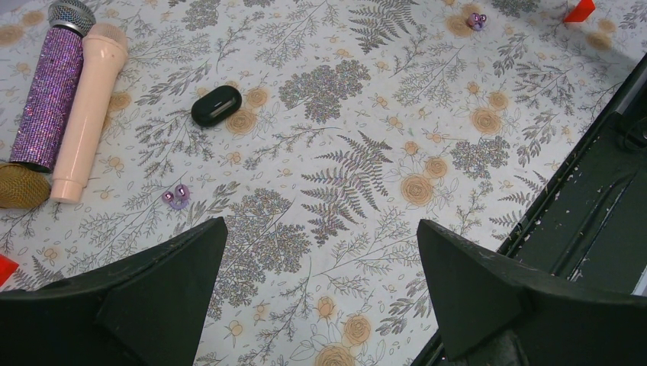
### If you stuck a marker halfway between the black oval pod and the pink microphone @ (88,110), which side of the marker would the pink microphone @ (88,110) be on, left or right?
left

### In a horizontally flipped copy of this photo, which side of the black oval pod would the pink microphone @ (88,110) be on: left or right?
right

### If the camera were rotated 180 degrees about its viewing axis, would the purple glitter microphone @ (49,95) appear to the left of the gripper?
no

